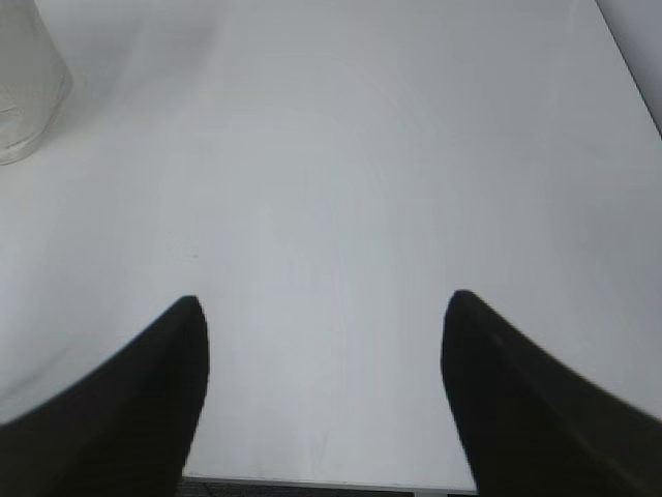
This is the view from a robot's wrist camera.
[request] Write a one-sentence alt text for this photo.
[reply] Two dark gripper fingers hover over a mostly bare, pale tabletop, with a greyish-white object partly visible in the top left corner.
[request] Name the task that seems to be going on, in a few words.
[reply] Unclear tabletop manipulation task
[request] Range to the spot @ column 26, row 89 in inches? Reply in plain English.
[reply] Around 16.0 in.
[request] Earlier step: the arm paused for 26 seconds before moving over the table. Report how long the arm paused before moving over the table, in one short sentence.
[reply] The arm paused for 26 seconds.
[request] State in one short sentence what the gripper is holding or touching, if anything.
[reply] The gripper's fingers are apart and do not appear to be holding anything.
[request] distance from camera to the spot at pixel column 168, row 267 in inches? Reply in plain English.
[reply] The spot at pixel column 168, row 267 sits about 14.3 in away.
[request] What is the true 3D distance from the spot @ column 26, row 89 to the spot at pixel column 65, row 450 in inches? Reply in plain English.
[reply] Straight line: 16.7 in.
